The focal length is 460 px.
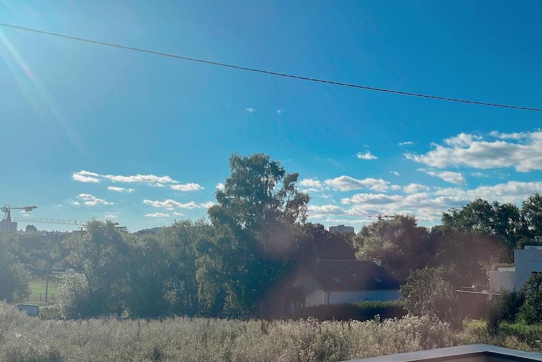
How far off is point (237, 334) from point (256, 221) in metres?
17.5

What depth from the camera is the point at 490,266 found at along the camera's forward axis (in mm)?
34656

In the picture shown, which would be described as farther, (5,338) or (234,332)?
(234,332)

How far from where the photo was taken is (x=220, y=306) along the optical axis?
29625mm

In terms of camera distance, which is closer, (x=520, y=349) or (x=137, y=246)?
(x=520, y=349)

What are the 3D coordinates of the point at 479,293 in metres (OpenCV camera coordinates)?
(8.46, 4.58, 18.53)

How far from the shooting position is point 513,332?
10383 mm

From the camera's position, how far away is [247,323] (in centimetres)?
1171

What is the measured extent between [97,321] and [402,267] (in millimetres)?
32613

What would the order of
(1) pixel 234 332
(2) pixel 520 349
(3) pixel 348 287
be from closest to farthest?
(2) pixel 520 349 < (1) pixel 234 332 < (3) pixel 348 287

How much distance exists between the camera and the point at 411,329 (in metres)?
9.38

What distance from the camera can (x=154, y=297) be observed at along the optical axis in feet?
110

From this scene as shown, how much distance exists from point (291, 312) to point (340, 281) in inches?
172

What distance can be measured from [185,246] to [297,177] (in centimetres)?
1283

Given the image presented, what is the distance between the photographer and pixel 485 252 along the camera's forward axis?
41.8 m

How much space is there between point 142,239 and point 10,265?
30.1 ft

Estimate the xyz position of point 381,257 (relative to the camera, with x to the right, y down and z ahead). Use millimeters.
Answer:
(9944, 6916, 41094)

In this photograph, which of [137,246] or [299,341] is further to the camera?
[137,246]

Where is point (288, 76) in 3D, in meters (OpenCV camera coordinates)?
(0.37, -2.20, 9.62)

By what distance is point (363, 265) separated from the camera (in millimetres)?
32125

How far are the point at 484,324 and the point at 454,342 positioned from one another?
17.6 ft

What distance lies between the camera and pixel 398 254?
41.6 m

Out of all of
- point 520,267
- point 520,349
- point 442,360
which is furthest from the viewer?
point 520,267
